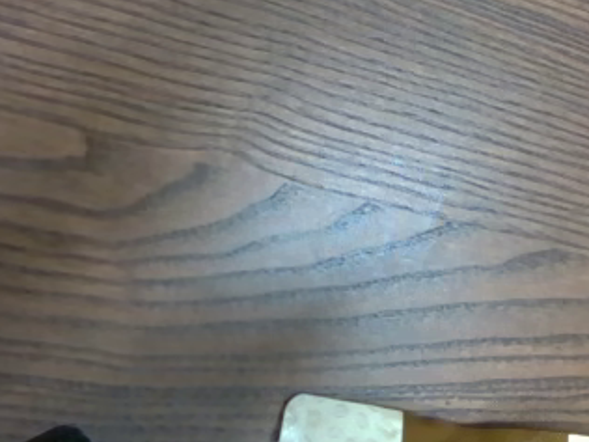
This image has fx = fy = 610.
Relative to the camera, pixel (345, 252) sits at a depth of 0.225m.
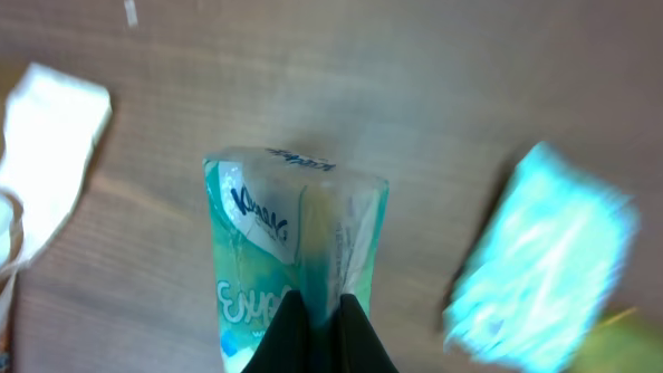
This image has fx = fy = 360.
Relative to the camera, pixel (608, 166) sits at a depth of 0.234m.
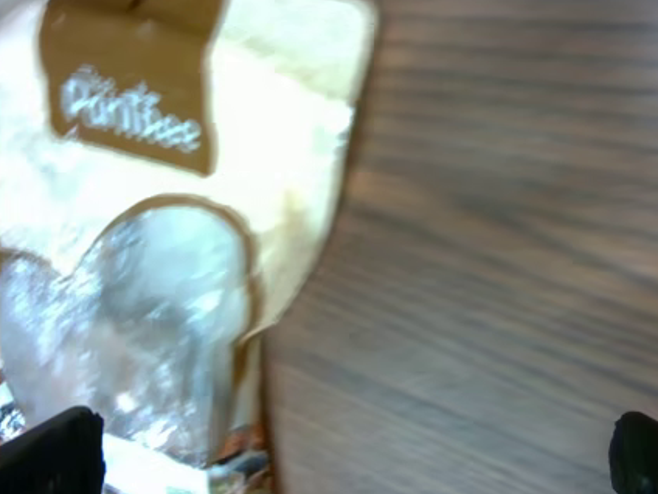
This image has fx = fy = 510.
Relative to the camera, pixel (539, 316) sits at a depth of 0.148m.
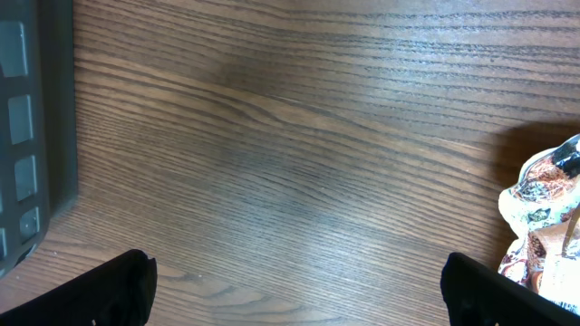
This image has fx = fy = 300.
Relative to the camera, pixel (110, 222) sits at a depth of 0.242m.
